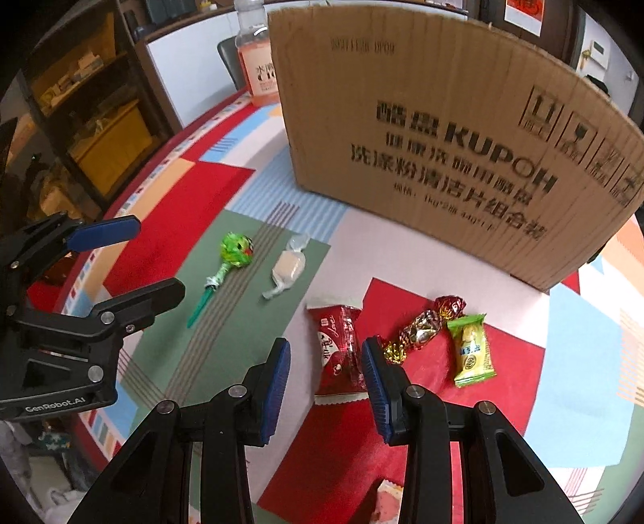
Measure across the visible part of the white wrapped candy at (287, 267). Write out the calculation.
True size ≈ 1.9 cm
Edge pixels: (276, 261), (300, 275)
Apparent size = √((300 - 276)² + (275 - 261)²) = 28 px
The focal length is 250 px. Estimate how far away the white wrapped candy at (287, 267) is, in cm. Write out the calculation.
Depth = focal length × true size / apparent size = 250 × 1.9 / 28 = 17.0 cm
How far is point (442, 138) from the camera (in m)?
0.101
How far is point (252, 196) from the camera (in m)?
0.211
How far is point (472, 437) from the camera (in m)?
0.060
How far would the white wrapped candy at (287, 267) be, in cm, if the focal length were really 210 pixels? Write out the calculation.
Depth = focal length × true size / apparent size = 210 × 1.9 / 28 = 14.2 cm
